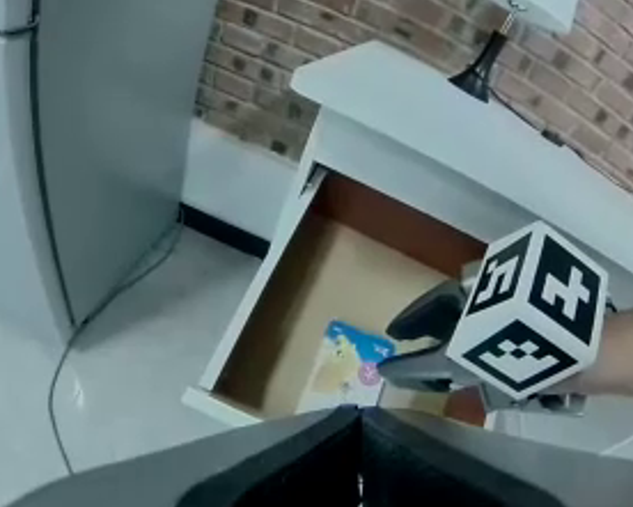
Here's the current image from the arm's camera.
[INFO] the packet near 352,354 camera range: 0.433 m
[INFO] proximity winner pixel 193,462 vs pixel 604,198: pixel 193,462
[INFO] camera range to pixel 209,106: 0.927 m
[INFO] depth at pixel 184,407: 0.760 m
